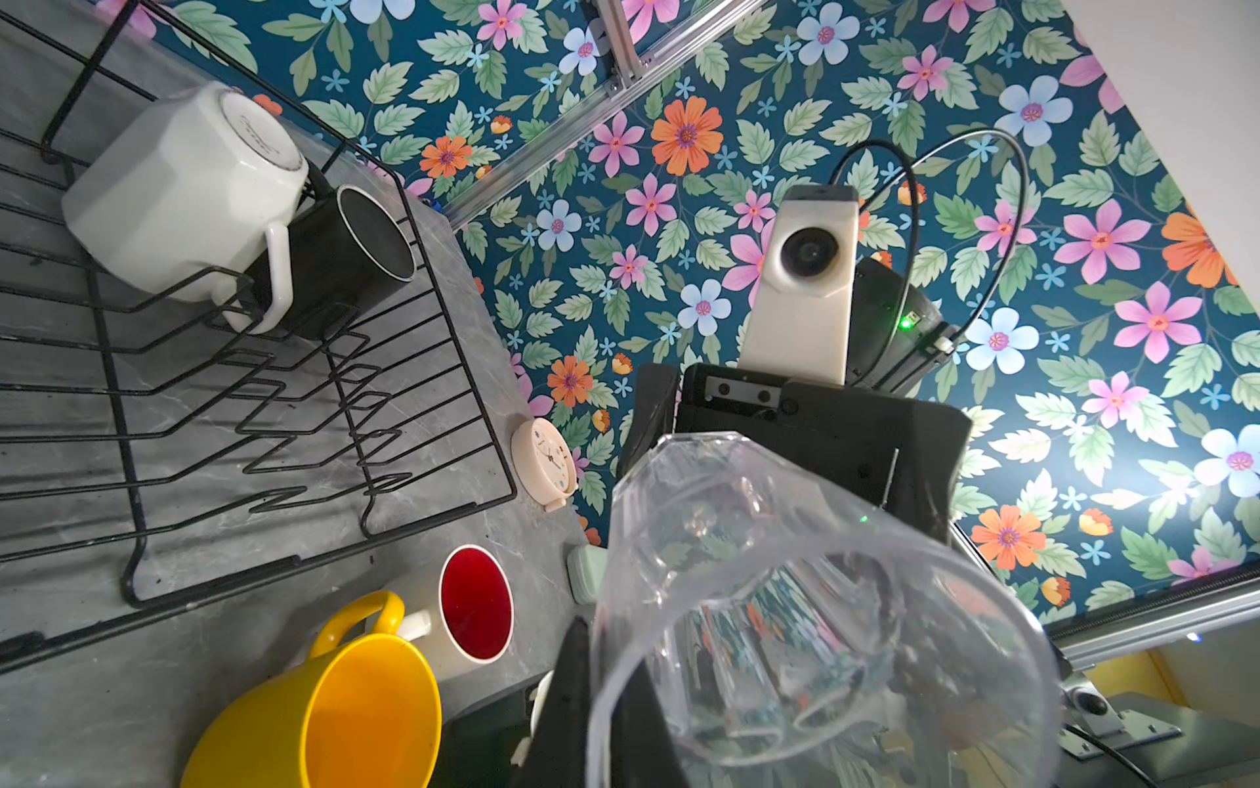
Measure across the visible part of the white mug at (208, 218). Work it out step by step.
Real span ≈ 12.5 cm
Endpoints: (141, 289), (288, 135)
Span in the image = √((288 - 141)² + (289 - 135)²) = 213 px
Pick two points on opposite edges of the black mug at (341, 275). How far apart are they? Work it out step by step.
Real span ≈ 11.9 cm
Endpoints: (319, 339), (370, 196)
Span in the image = √((370 - 319)² + (339 - 196)²) = 152 px
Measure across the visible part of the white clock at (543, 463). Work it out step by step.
Real span ≈ 12.9 cm
Endpoints: (523, 423), (564, 504)
Span in the image = √((564 - 523)² + (504 - 423)²) = 91 px
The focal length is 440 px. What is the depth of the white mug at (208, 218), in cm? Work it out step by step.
Distance from the camera = focal length · real span / span in the image = 440 · 12.5 / 213 = 25.8 cm
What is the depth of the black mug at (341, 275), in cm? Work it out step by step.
Distance from the camera = focal length · real span / span in the image = 440 · 11.9 / 152 = 34.4 cm
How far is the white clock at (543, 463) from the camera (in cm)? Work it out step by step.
Distance from the camera = focal length · real span / span in the image = 440 · 12.9 / 91 = 62.4 cm
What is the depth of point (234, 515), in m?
0.292
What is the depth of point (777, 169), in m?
0.713
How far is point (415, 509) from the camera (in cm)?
43.6
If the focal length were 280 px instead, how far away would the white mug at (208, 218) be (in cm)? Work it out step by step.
Distance from the camera = focal length · real span / span in the image = 280 · 12.5 / 213 = 16.4 cm
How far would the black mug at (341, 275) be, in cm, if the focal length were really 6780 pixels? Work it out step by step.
Distance from the camera = focal length · real span / span in the image = 6780 · 11.9 / 152 = 530.8 cm
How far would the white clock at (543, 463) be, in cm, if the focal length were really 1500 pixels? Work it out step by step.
Distance from the camera = focal length · real span / span in the image = 1500 · 12.9 / 91 = 212.6 cm
